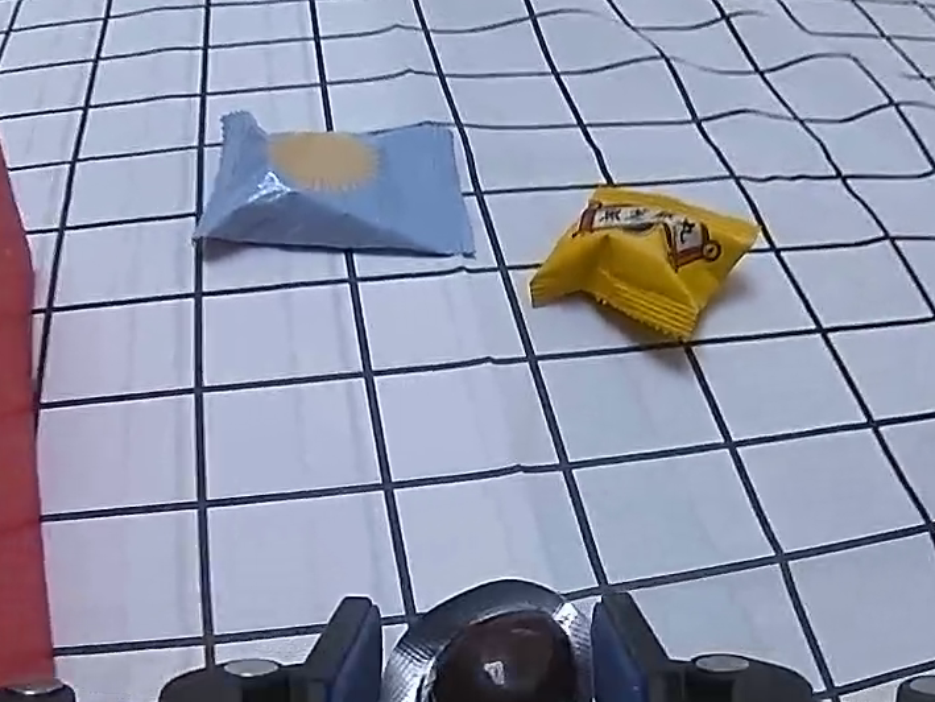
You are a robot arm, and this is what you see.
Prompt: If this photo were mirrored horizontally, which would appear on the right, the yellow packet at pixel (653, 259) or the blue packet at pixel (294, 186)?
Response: the blue packet

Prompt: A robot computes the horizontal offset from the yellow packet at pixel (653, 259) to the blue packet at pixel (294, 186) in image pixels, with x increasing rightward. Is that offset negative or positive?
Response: negative

